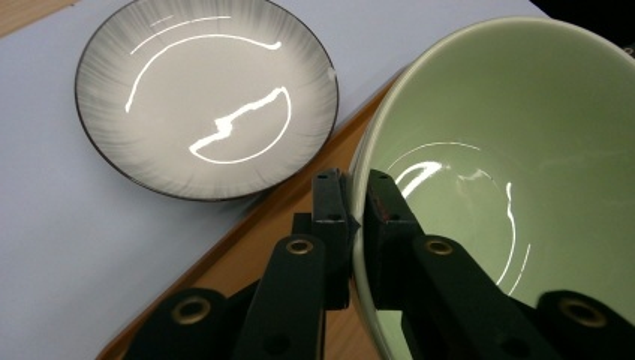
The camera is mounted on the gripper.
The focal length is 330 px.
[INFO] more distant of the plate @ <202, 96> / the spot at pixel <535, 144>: the plate @ <202, 96>
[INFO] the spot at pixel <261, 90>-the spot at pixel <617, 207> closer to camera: the spot at pixel <617, 207>
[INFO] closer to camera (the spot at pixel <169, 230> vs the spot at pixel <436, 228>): the spot at pixel <436, 228>
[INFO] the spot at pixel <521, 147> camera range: 0.160 meters
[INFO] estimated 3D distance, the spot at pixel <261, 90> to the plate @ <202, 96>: 0.047 meters
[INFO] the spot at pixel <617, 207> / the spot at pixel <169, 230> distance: 0.247 meters
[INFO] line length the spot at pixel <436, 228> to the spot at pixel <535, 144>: 0.062 meters
